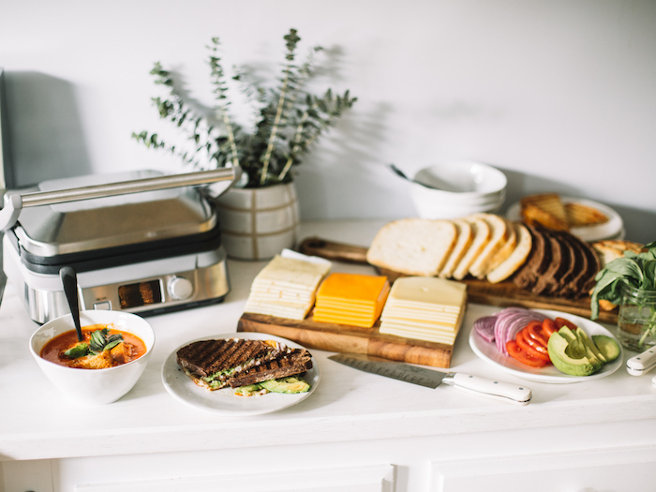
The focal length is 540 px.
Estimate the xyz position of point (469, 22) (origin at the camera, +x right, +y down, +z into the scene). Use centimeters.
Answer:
(40, -64, 153)

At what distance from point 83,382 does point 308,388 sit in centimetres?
36

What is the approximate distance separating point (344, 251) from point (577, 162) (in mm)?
813

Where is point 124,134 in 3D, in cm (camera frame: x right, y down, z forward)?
(-58, -32, 155)

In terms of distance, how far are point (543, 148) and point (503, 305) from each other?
2.12 feet

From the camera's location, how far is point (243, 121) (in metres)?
1.59

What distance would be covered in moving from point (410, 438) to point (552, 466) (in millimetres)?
277

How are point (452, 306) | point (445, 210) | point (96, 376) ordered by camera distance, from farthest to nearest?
point (445, 210), point (452, 306), point (96, 376)

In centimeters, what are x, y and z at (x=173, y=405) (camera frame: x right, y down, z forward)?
(-26, 27, 92)

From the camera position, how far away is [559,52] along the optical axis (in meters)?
1.57

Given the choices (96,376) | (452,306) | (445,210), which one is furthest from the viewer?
(445,210)

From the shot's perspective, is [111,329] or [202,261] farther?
[202,261]

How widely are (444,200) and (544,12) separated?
62cm

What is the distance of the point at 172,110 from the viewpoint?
1.39 m

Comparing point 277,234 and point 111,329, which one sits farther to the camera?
point 277,234

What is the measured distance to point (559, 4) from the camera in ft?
4.97

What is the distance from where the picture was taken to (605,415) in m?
0.95

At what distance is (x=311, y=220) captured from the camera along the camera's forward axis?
69.2 inches

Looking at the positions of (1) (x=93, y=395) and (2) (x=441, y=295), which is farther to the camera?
(2) (x=441, y=295)

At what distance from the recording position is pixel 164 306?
3.89 ft

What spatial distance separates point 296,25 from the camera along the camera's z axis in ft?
4.95

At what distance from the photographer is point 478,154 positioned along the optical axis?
1680 mm

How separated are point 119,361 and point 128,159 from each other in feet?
2.77
